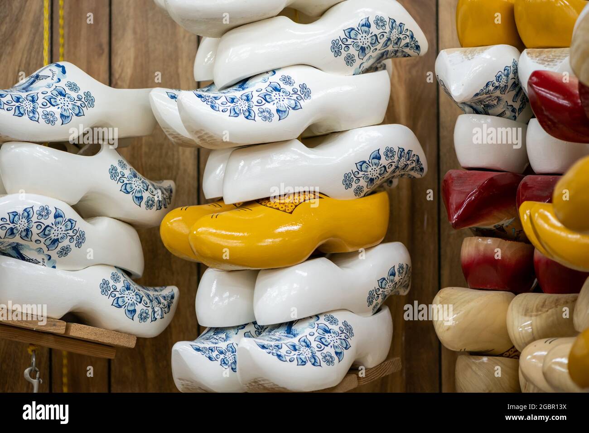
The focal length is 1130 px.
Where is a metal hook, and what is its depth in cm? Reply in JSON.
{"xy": [33, 370], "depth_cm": 169.1}
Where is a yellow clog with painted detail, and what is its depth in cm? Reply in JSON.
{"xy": [289, 229], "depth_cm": 152.3}
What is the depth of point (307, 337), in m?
1.498
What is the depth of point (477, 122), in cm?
156.0
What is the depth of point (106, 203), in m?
1.671
